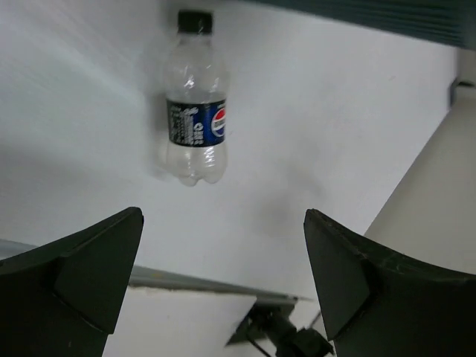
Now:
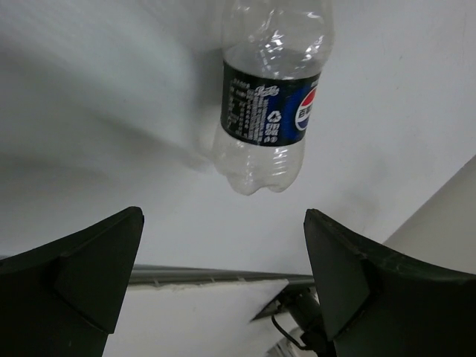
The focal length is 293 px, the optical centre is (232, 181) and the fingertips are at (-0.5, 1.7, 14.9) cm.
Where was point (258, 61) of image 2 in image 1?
[184, 94]
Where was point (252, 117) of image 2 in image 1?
[185, 128]
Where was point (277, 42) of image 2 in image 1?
[192, 82]
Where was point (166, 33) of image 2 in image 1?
[130, 85]
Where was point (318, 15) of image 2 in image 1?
[214, 67]
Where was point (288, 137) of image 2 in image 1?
[210, 140]
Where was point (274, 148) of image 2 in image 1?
[202, 148]
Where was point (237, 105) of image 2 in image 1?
[175, 122]
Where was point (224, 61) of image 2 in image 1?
[166, 98]
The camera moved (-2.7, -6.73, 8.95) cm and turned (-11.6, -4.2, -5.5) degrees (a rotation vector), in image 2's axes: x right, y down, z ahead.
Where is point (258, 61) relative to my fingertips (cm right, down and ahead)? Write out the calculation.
In image 1: (184, 94)
Lens distortion: small
Corrected for the turn = (184, 94) rotated by (11.6, 4.2, 5.5) degrees = (215, 22)
Shift in x = 215 − 258 = -43 px
Pixels from centre = 215 − 232 = -17 px
Depth = (focal length × move right − pixels from centre × move ahead) / shift = (293 × (-2.7) − (-17) × 8.95) / (-43) = (-791.1 − (-152.15)) / (-43) = -638.95 / (-43) = 14.9 cm
Right of the camera = (x − centre x) × depth / focal length = (258 − 232) × 14.9 / 293 = 1.3 cm
Down from the camera = (y − centre y) × depth / focal length = (61 − 181) × 14.9 / 293 = -6.1 cm
Offset = (right, down, depth) − fingertips = (1.3, -6.1, 14.9) − (-0.5, 1.7, 14.9) = (1.8, -7.8, 0.0) cm
Is that point where the fingertips would close? no
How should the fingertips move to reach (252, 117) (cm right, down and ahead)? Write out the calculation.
In image 1: (185, 128)
Lens distortion: small
Corrected for the turn = (185, 128) rotated by (11.6, 4.2, 5.5) degrees = (213, 61)
Shift in y = 61 − 117 = -56 px
Pixels from centre = 61 − 181 = -120 px
Depth = (focal length × move down − pixels from centre × move ahead) / shift = (293 × (-6.73) − (-120) × 8.95) / (-56) = (-1971.89 − (-1074)) / (-56) = -897.89 / (-56) = 16.0 cm
Right of the camera = (x − centre x) × depth / focal length = (252 − 232) × 16.0 / 293 = 1.1 cm
Down from the camera = (y − centre y) × depth / focal length = (117 − 181) × 16.0 / 293 = -3.5 cm
Offset = (right, down, depth) − fingertips = (1.1, -3.5, 16.0) − (-0.5, 1.7, 14.9) = (1.6, -5.2, 1.1) cm
Is that point where the fingertips would close? no
